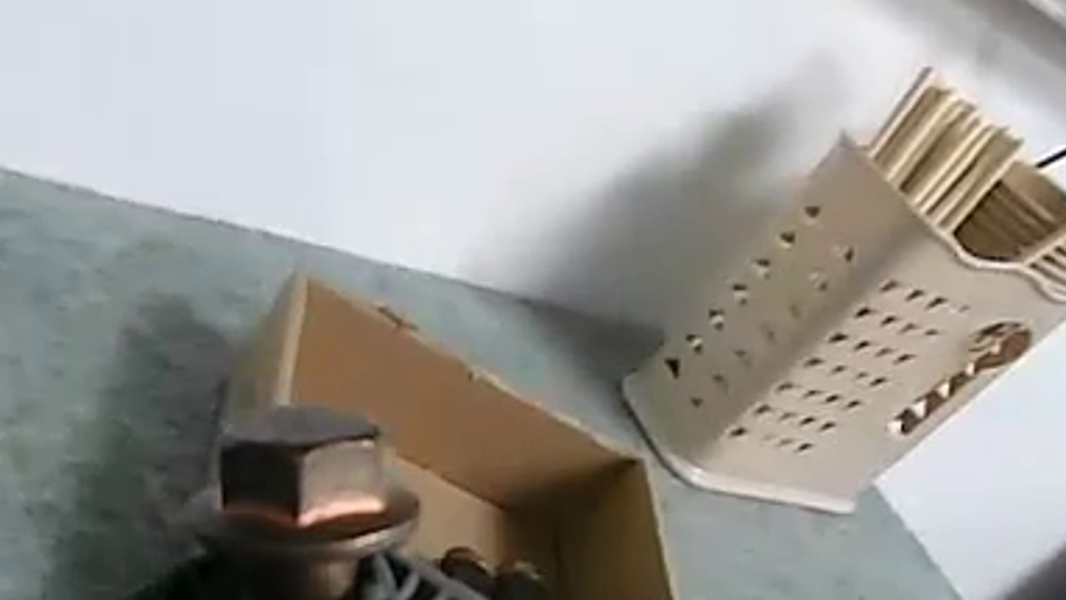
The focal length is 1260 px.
1. Suppose the planner flips the frame vertically. Which side, right or left, holds the pale perforated holder at (x=858, y=325)?
Right
2. Relative to the pale perforated holder at (x=858, y=325), is the camera's pointing error a rightward one?
No
